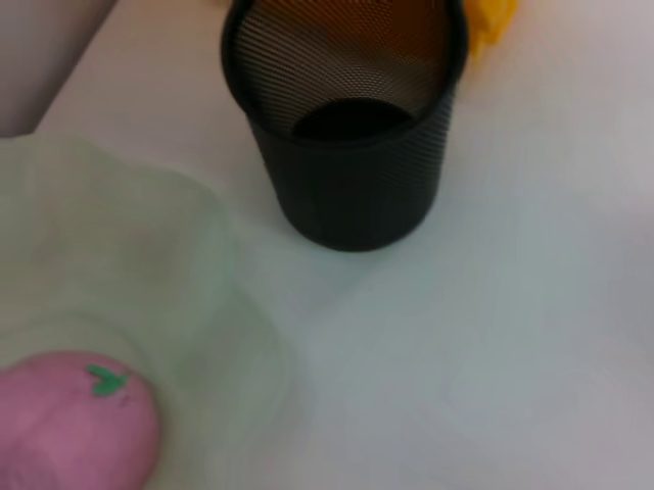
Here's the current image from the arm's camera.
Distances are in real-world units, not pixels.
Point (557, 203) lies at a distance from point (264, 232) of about 5 inches.
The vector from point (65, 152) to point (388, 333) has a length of 6 inches.
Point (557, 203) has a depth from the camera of 11 inches.
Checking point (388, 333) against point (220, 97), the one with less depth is point (388, 333).
